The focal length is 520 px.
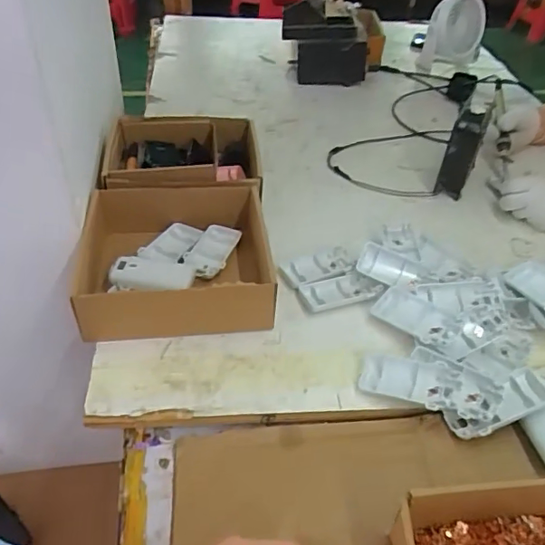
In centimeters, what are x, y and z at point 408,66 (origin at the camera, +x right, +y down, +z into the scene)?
(30.2, -45.7, 116.2)

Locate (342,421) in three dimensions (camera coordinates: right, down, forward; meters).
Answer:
(0.068, 0.145, 0.511)

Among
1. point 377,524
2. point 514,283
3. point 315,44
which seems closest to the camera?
point 377,524

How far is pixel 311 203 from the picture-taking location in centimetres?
76.3

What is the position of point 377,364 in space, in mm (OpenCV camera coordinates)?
(108, 94, 537)

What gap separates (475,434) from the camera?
1.581 feet

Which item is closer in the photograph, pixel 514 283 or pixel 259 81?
pixel 514 283

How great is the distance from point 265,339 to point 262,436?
0.108m

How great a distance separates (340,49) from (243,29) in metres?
0.362

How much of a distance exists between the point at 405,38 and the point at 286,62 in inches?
13.59

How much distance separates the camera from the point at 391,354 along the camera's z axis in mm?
549

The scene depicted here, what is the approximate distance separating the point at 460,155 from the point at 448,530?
0.522 metres

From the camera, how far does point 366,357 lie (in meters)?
0.549

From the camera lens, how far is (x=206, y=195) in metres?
0.665

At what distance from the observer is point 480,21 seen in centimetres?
111.7

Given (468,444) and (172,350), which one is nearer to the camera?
(468,444)

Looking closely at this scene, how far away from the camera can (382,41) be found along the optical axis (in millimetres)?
1132

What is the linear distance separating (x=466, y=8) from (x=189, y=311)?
0.950 m

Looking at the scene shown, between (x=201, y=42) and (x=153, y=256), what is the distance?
0.728 m

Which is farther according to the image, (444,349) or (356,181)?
(356,181)

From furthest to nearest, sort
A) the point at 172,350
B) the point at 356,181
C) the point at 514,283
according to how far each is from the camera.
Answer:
the point at 356,181, the point at 514,283, the point at 172,350

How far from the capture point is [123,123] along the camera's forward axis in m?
0.765

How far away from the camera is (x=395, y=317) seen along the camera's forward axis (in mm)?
580
